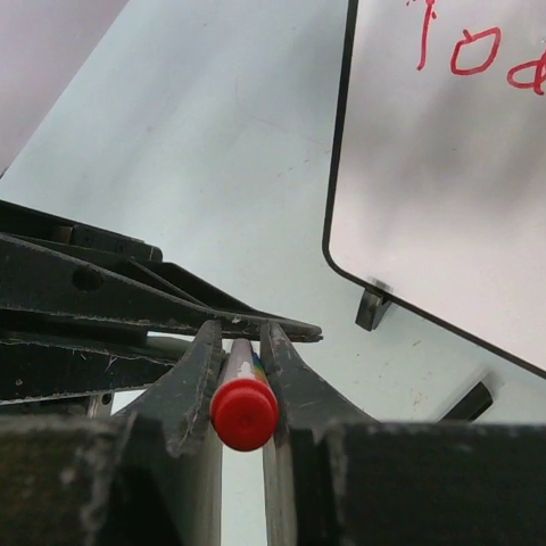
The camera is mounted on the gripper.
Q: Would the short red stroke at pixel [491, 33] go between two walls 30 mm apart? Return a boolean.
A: True
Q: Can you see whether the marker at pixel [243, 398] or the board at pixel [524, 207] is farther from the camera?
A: board
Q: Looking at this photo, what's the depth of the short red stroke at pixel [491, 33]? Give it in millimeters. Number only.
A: 217
